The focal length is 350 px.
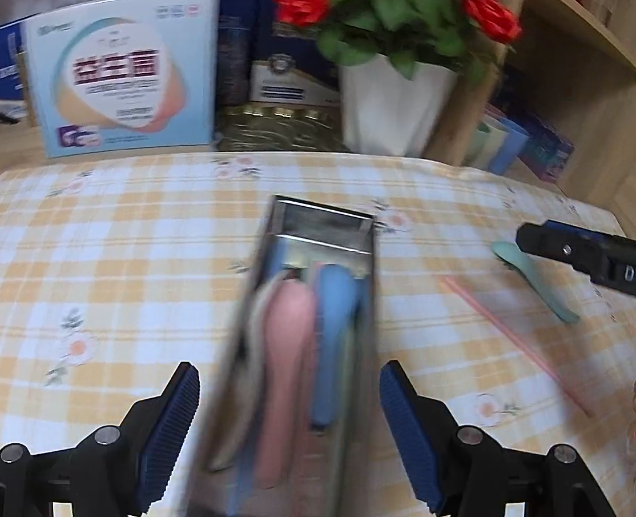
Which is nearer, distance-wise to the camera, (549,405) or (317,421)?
(317,421)

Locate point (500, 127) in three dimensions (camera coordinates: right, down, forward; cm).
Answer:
(33.5, -23.8, 54.5)

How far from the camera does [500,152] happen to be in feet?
1.948

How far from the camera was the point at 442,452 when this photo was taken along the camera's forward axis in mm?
70

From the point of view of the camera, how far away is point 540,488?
0.056m

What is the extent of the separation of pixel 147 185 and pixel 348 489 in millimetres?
360

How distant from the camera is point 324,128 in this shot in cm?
59.8

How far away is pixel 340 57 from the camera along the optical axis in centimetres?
35.9

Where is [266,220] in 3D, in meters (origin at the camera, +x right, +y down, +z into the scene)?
(-0.043, -0.033, 0.295)

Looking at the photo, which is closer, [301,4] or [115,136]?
[301,4]

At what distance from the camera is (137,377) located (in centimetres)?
21.4

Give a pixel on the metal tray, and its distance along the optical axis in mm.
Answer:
[350,473], 185 mm

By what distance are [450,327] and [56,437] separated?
332 millimetres

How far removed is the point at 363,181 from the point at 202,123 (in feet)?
0.814

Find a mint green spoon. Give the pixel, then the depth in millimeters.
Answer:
(538, 289), 365 millimeters

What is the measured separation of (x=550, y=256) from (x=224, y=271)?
0.827ft

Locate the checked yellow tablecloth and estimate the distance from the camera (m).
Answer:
[107,261], 0.278 m

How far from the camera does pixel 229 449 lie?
0.180m

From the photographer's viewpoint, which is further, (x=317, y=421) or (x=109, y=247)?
(x=109, y=247)

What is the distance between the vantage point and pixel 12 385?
0.576 ft
